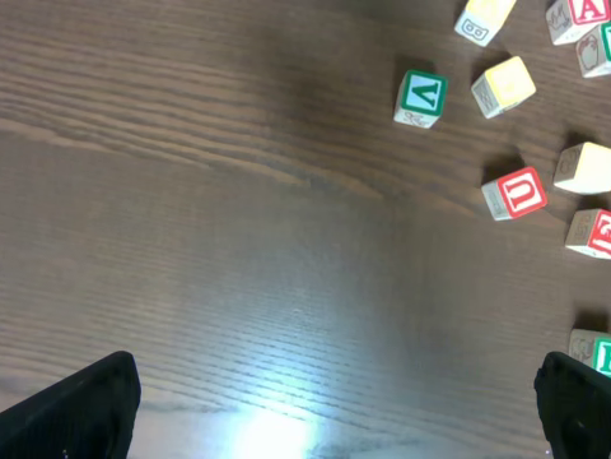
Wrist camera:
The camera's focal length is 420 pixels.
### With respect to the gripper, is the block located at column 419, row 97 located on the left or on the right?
Right

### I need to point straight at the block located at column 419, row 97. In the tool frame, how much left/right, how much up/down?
Right by 6.2 cm and up by 2.7 cm

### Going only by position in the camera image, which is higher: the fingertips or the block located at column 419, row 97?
The block located at column 419, row 97

